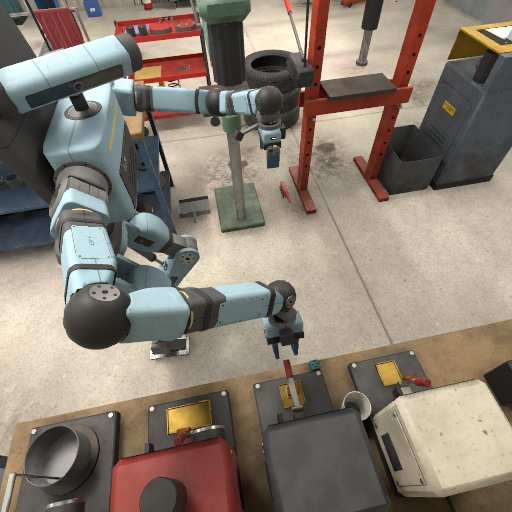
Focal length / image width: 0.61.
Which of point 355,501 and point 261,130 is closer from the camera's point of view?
point 355,501

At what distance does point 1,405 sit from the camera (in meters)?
1.744

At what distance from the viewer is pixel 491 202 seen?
2.526m

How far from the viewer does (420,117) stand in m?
3.278

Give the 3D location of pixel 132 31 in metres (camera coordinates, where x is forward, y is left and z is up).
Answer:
(2.628, 1.014, 1.844)

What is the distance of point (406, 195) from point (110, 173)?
94.13 inches

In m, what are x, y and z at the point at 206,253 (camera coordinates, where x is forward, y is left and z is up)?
(2.322, 0.359, 0.018)

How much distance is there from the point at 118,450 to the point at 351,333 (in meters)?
1.435

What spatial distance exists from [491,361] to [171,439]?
92.5 centimetres

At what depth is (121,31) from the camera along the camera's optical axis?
9.062 feet

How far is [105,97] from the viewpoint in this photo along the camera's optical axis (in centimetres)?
94.3

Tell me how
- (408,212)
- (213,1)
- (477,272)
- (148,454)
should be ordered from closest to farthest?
(148,454) < (213,1) < (477,272) < (408,212)

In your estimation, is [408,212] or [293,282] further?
[408,212]

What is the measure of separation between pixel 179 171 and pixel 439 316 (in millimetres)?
2337

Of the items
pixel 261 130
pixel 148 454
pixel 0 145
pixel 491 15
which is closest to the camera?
pixel 148 454

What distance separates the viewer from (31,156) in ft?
2.630

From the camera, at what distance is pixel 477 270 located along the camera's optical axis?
7.066 ft

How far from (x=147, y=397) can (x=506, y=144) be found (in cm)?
289.3

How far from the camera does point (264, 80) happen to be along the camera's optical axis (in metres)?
2.790

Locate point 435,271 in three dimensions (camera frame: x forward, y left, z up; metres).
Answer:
(2.161, -1.212, -0.105)

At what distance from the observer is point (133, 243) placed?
4.858ft

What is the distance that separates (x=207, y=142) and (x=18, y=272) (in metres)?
1.937

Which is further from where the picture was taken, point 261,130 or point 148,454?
point 261,130
